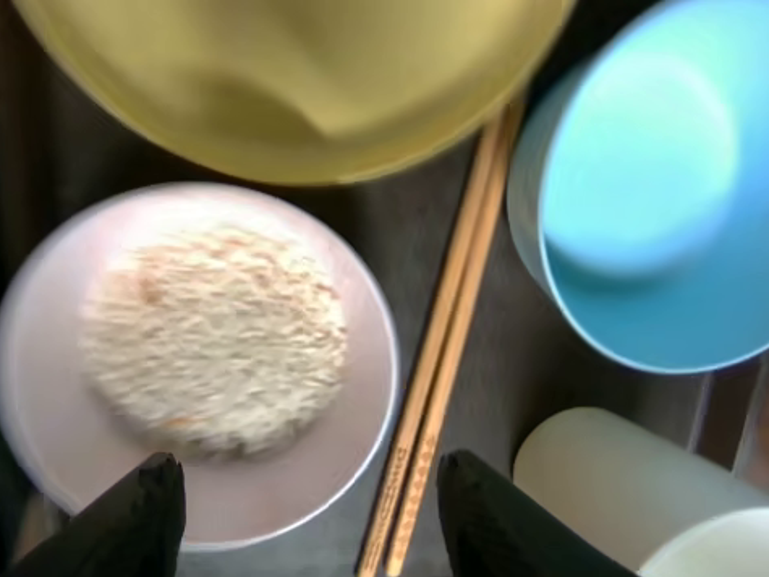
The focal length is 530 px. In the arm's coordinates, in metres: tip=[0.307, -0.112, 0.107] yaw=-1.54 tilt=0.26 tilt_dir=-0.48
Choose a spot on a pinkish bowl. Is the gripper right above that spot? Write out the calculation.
Pinkish bowl: pixel (196, 360)
Spot straight below the gripper: (268, 316)
Gap right in the image ~ -0.028 m
Gap up in the image ~ -0.017 m
Image right, in the arm's axes = (cos(yaw), sin(yaw)) = (cos(-1.54), sin(-1.54)) = (0.031, -1.000)
Image up, in the arm's axes = (-sin(yaw), cos(yaw)) = (1.000, 0.031)
Move = gap right * image right + gap up * image up = -0.028 * (0.031, -1.000) + (-0.017) * (1.000, 0.031) = (-0.018, 0.027) m
New position = tip + move = (0.307, -0.112) + (-0.018, 0.027) = (0.289, -0.085) m
Length of the move = sqrt((-0.018)**2 + 0.027**2) = 0.032 m
Lined up (within 0.02 m)? 0.032 >= 0.02, so no
